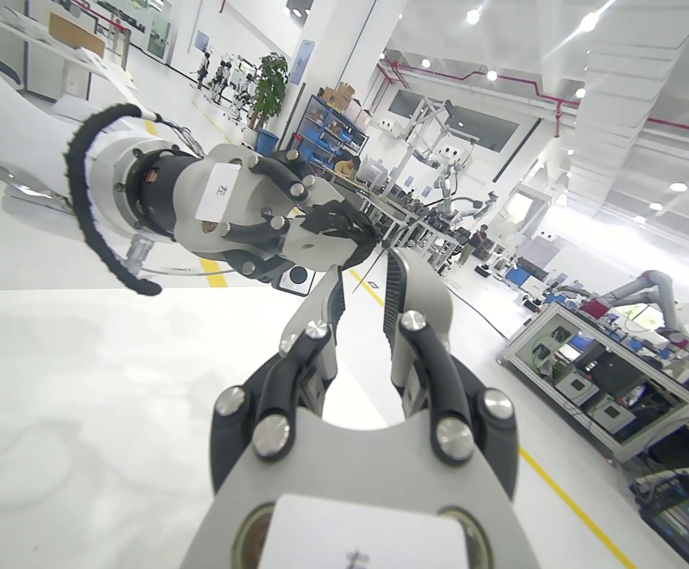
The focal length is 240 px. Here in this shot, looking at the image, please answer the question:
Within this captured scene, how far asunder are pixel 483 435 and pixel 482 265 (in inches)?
276.21

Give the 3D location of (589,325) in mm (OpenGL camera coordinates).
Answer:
(2170, -577, -2319)

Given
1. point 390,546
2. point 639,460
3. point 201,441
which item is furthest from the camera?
point 639,460

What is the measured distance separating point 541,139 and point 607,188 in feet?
5.37

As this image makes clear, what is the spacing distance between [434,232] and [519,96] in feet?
12.57

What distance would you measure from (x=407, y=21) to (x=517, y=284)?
6.60 meters

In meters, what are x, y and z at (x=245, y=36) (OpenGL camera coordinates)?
(-2.676, 5.130, -5.384)

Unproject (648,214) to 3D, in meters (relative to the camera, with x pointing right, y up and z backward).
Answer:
(5.837, 1.062, -4.927)

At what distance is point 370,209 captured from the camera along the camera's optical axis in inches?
169.31

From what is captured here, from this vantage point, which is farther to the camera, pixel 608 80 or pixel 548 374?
pixel 608 80

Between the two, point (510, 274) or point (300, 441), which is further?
point (510, 274)

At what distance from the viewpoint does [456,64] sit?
218.25 inches

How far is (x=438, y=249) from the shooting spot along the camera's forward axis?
14.407ft

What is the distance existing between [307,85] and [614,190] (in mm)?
6526

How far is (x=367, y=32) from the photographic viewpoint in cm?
424.9

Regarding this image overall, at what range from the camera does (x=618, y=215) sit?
5236 millimetres

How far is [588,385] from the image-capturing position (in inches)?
87.35

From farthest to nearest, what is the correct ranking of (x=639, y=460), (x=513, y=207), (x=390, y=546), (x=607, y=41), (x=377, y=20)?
(x=513, y=207), (x=377, y=20), (x=607, y=41), (x=639, y=460), (x=390, y=546)

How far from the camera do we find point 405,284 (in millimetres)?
97

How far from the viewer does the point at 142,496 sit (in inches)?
9.20

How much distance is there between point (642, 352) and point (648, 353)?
5.0cm

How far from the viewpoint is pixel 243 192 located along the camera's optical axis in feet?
0.46

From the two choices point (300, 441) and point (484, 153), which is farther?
point (484, 153)
